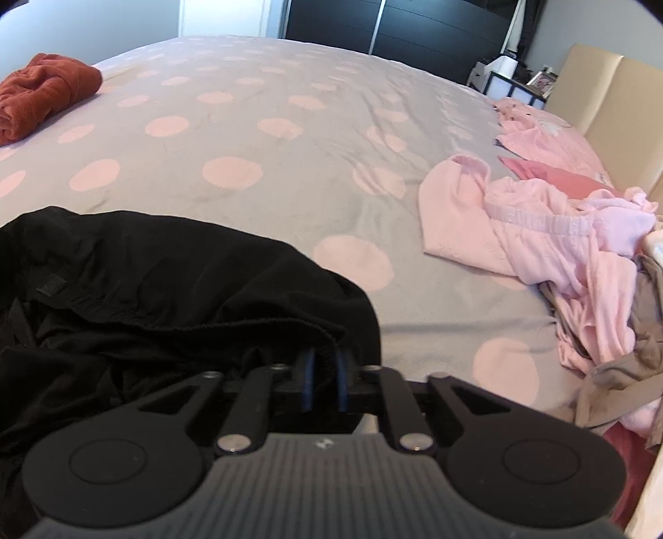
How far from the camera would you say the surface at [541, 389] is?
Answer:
8.3 inches
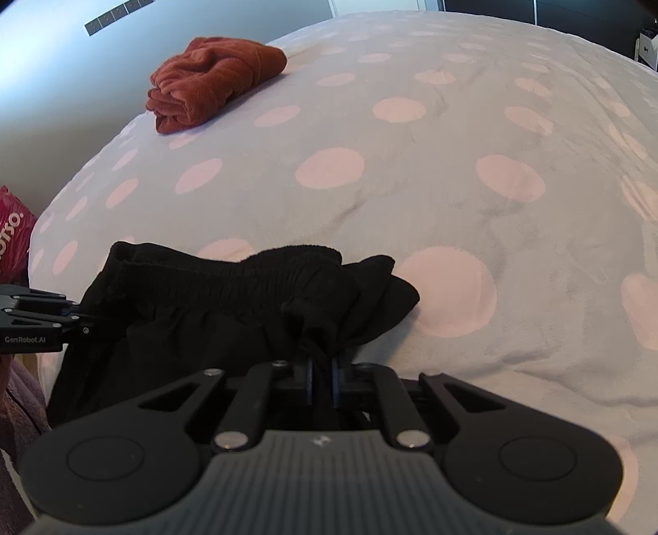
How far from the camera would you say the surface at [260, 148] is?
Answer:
14.5 inches
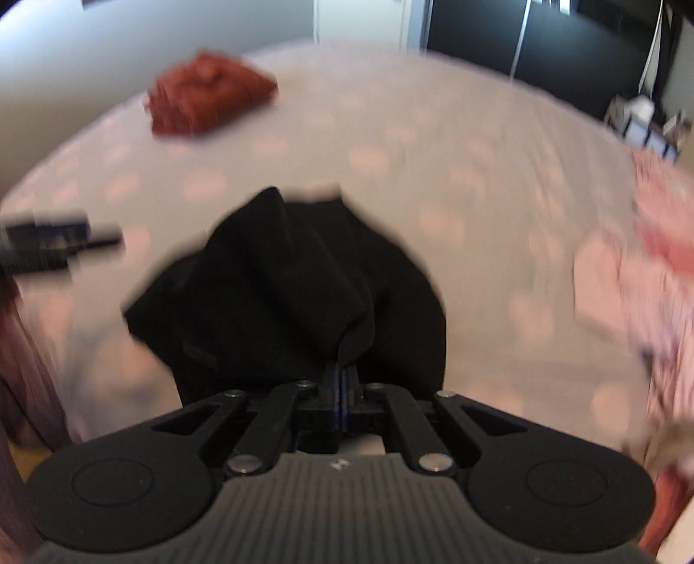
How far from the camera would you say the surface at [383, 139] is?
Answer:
23.3 inches
